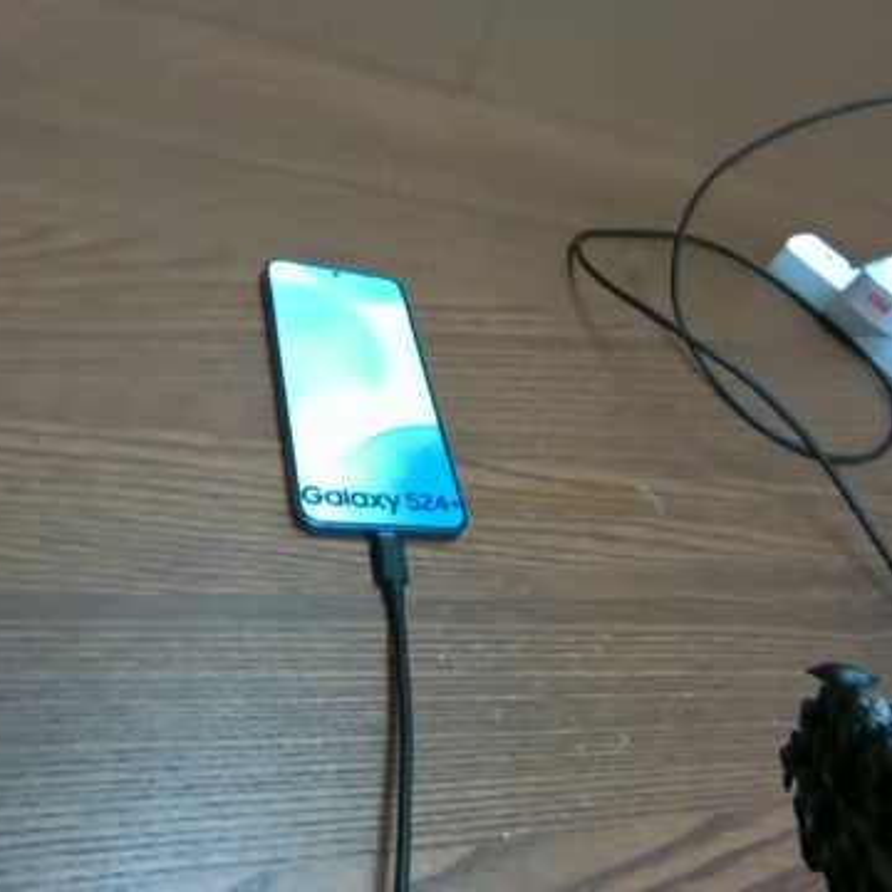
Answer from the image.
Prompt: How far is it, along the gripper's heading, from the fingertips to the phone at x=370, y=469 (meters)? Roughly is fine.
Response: 0.23 meters

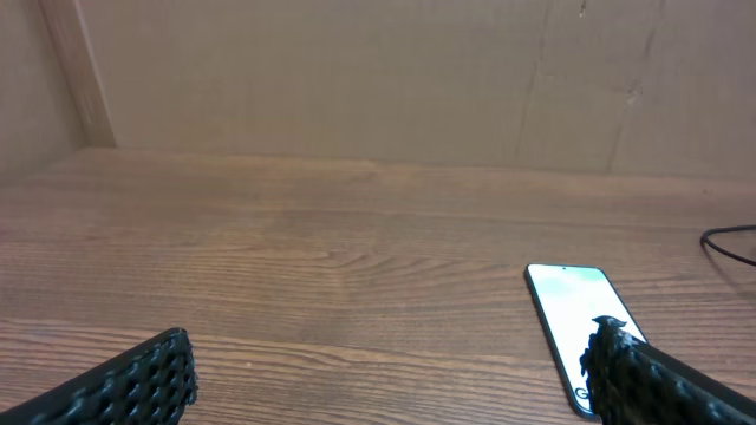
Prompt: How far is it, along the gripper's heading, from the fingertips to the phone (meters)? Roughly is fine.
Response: 0.21 meters

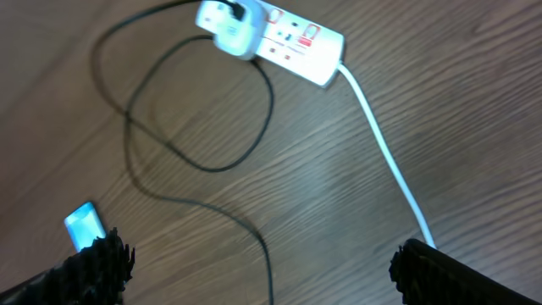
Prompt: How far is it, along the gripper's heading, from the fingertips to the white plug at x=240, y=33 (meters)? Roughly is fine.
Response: 0.28 meters

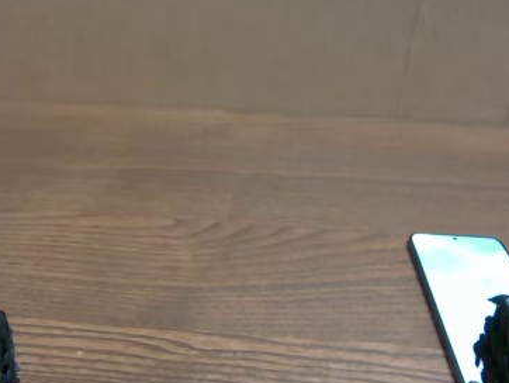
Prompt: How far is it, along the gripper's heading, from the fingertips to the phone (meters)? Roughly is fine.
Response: 0.21 meters

